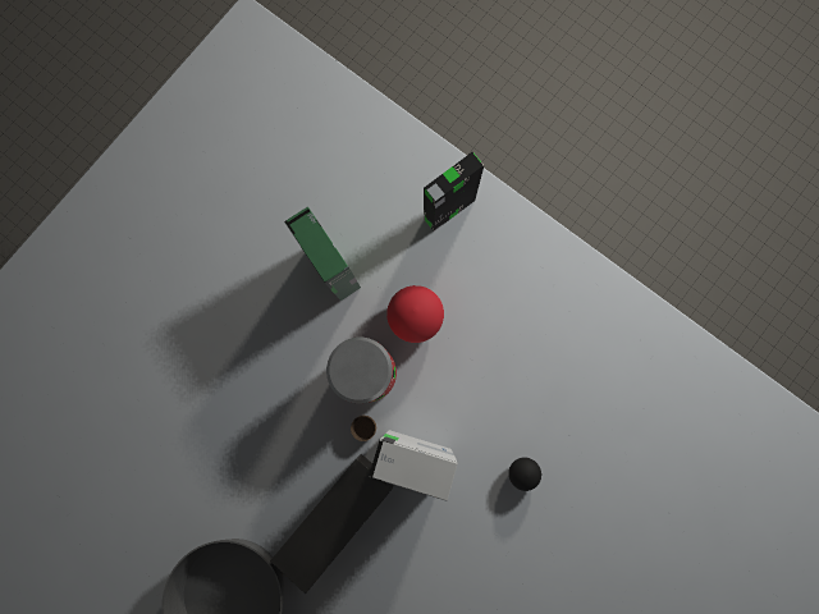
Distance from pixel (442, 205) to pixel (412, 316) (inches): 5.3 in
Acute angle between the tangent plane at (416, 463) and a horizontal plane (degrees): 0 degrees
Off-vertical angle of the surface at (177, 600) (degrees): 12 degrees
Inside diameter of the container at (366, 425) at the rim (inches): 1.2 in
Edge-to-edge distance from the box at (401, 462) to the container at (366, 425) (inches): 0.6 in
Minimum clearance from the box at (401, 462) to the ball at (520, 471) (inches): 2.9 in
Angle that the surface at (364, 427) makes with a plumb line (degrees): 89 degrees
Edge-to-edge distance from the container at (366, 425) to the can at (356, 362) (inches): 0.6 in
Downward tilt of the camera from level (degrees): 82 degrees
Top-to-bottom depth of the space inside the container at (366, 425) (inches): 0.8 in
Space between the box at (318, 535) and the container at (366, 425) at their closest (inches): 0.7 in
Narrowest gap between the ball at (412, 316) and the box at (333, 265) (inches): 1.8 in
